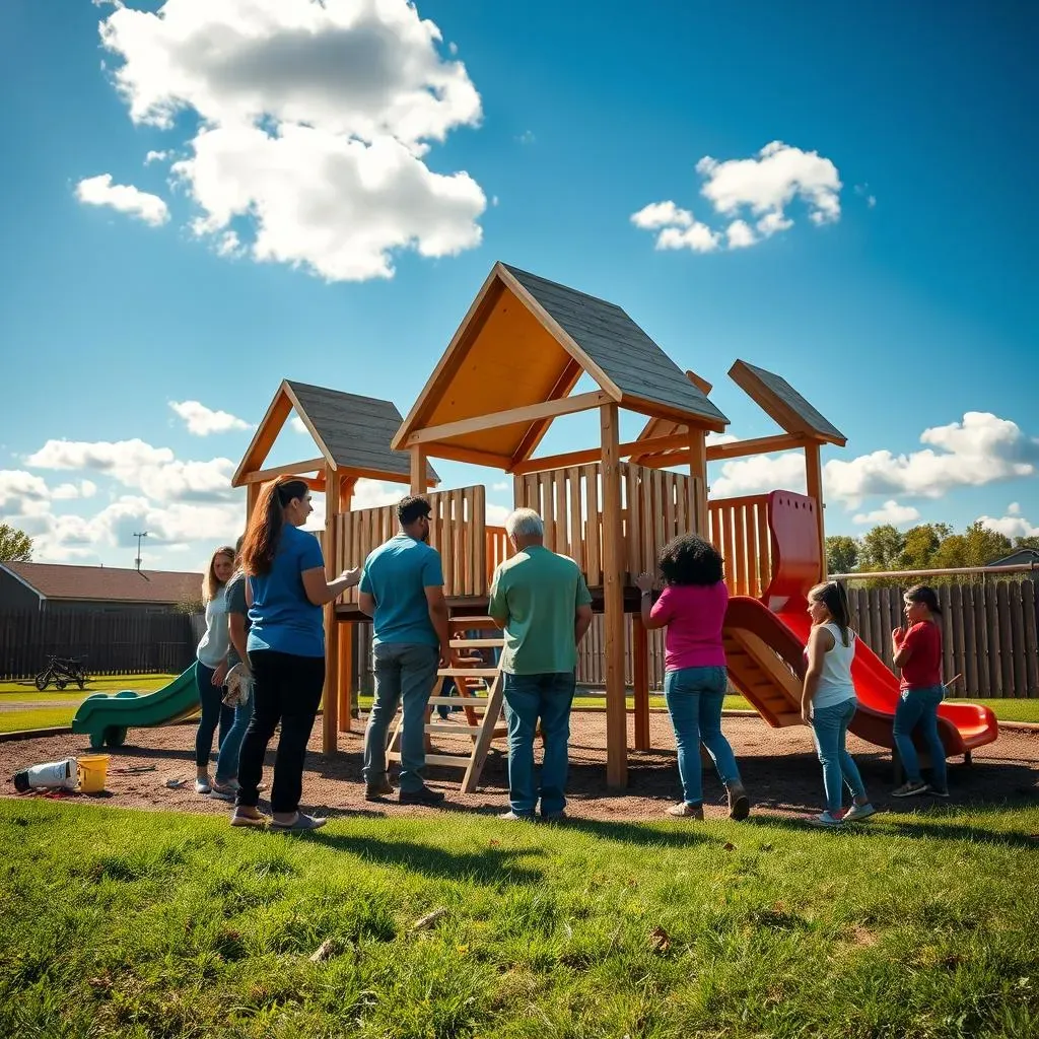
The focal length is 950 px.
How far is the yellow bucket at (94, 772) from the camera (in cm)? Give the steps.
Edges: (92, 754), (92, 794)
True size ≈ 33.8 cm
Apparent size = 794 − 754 = 40 px
Distance from the camera = focal length × true size / apparent size = 950 × 33.8 / 40 = 802.7 cm
